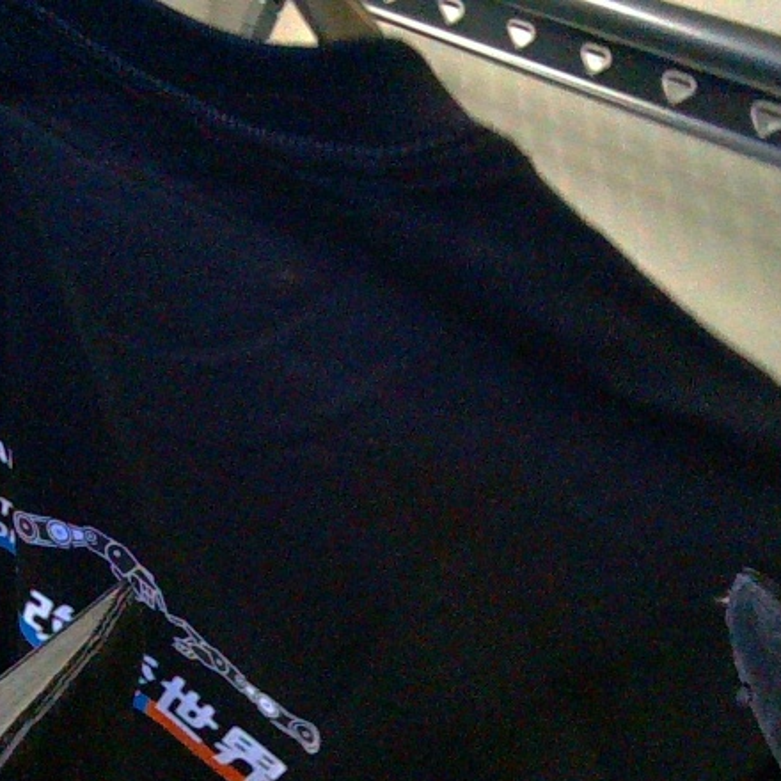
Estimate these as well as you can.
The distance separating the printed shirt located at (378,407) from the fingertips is seven centimetres.
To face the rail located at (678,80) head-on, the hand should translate sixteen centimetres right and five centimetres up.
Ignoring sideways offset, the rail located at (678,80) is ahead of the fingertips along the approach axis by thirty-five centimetres.
